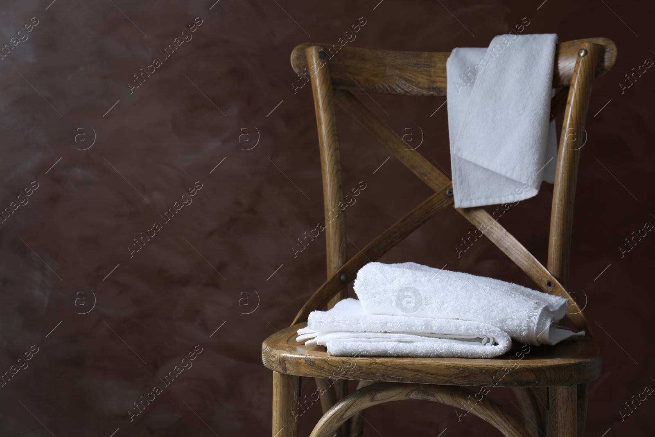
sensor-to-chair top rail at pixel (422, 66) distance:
113 cm.
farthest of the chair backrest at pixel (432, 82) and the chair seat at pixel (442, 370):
The chair backrest.
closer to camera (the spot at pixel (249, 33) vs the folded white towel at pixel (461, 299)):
The folded white towel at pixel (461, 299).
